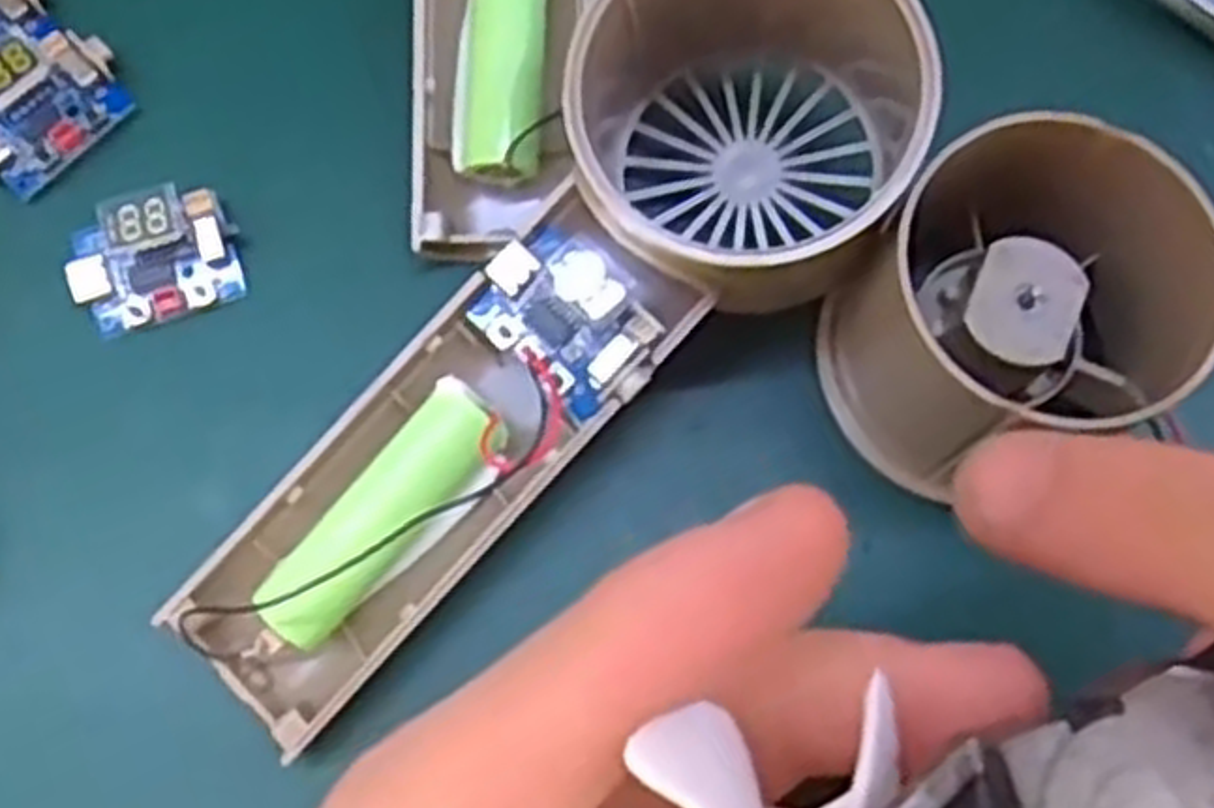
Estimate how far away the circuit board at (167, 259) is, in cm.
24.7
